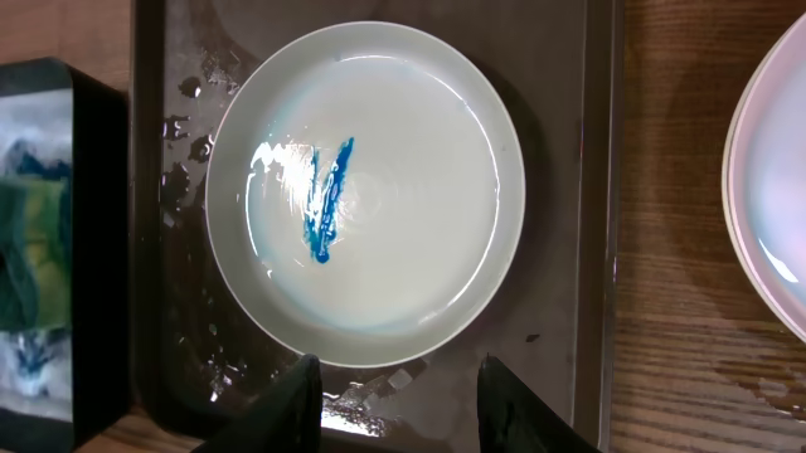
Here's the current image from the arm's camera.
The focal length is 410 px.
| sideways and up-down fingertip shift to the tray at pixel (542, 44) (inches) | 2.9 right / 2.7 up |
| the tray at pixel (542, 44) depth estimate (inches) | 8.2 |
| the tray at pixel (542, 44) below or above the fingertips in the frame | above |
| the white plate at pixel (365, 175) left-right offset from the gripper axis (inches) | 0.8 left |
